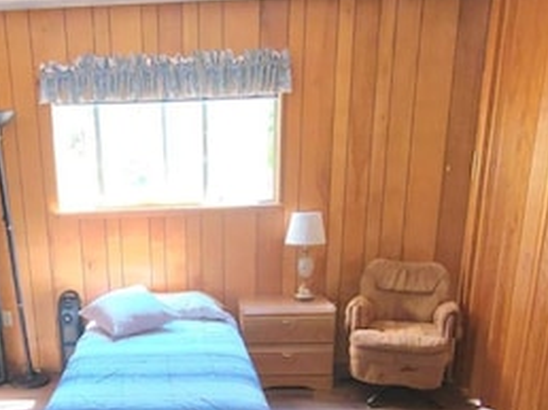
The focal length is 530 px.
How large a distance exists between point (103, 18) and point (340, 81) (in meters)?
1.58

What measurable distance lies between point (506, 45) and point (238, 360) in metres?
2.34

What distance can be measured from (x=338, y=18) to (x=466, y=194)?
140 cm

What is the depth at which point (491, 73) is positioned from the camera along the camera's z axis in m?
3.69

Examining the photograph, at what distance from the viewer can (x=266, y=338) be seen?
11.5ft

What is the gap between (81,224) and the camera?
3612 mm

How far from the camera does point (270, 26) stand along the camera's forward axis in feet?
12.4

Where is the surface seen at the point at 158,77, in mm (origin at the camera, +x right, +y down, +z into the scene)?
(-789, -787, 3634)

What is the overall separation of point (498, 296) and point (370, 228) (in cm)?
93

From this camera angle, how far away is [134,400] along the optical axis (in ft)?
6.78

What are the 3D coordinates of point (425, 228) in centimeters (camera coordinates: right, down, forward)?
(99, 22, 402)

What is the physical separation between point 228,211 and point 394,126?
1203mm

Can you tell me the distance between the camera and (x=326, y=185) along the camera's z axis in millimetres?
3902

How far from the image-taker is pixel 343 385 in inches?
145

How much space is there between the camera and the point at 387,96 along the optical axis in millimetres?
3924

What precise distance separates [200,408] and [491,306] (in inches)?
83.3

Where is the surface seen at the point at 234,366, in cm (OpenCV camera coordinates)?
(-20, 79, 252)

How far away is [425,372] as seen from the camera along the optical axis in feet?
11.0
